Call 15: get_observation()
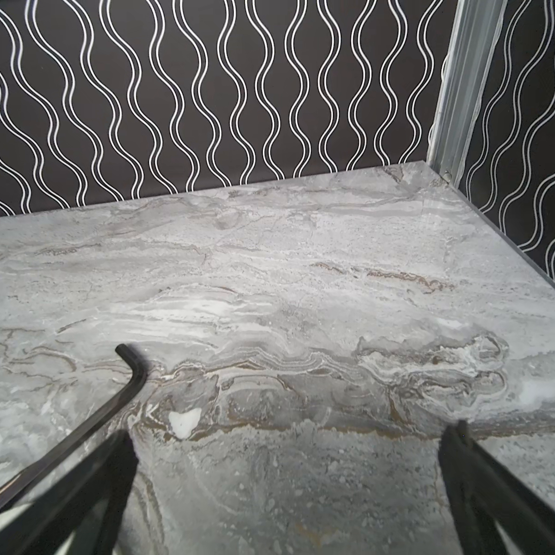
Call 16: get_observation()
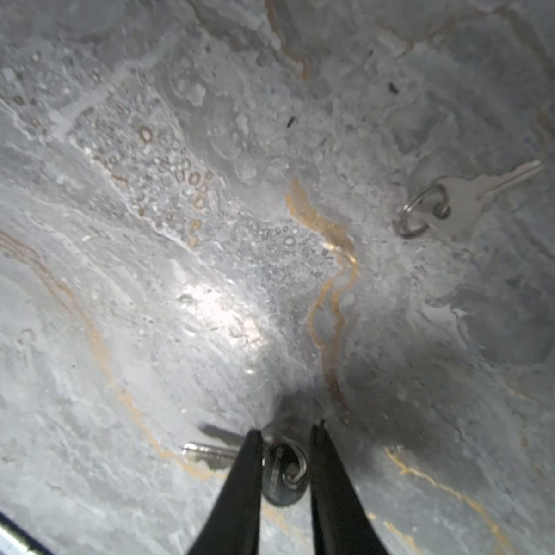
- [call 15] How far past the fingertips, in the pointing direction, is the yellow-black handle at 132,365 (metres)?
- 0.115 m along the approach axis.
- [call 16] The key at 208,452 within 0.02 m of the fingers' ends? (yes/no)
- no
